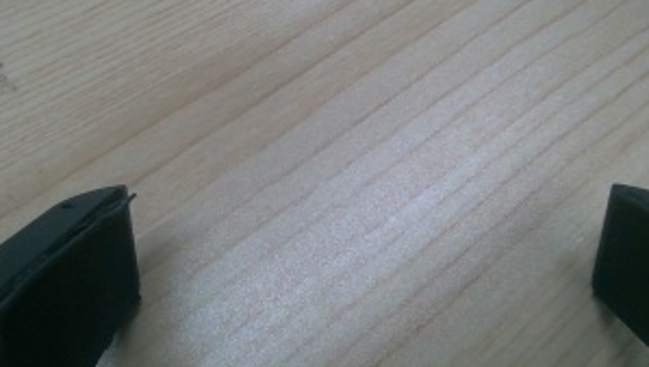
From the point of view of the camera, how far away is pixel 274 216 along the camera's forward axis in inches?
4.08

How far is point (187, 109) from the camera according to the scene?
0.378 ft

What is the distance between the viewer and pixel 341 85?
0.12 meters

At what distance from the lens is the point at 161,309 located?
95 mm

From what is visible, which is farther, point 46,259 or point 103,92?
point 103,92

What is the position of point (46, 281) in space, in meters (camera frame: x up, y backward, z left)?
(-0.013, -0.060, 0.036)

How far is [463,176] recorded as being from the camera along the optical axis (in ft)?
0.35

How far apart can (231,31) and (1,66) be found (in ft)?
0.20

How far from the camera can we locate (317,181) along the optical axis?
107mm

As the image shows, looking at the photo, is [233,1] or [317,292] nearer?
[317,292]

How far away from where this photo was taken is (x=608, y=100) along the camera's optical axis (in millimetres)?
118

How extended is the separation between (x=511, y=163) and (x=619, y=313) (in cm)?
3.8

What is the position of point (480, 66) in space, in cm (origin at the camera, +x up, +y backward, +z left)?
(3.0, -12.2, -4.0)

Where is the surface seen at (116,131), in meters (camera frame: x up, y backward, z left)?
(0.013, -0.112, 0.050)

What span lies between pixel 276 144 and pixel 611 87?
8.5cm

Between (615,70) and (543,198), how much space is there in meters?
0.04

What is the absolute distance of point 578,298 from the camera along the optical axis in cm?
9.7

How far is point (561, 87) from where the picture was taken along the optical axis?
4.69 inches

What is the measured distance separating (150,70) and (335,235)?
6.5cm

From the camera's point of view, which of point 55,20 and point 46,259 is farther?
point 55,20

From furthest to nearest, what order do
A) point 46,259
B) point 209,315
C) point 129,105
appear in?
1. point 129,105
2. point 209,315
3. point 46,259

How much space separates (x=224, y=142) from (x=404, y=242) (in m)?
0.05

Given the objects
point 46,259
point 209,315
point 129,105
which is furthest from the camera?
point 129,105
